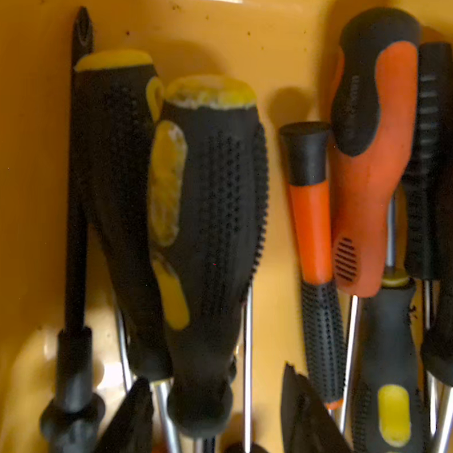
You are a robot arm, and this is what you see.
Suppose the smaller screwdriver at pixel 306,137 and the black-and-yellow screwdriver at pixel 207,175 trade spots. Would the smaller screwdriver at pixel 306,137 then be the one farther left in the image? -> Yes
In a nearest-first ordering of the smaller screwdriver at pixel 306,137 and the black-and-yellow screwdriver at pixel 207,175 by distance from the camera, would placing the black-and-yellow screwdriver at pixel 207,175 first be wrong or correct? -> Correct
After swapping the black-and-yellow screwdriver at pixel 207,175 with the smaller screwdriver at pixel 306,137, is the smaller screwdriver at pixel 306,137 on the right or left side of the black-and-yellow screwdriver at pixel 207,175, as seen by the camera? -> Left
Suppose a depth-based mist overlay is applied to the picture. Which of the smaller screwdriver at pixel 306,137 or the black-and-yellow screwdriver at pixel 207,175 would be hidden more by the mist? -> The smaller screwdriver
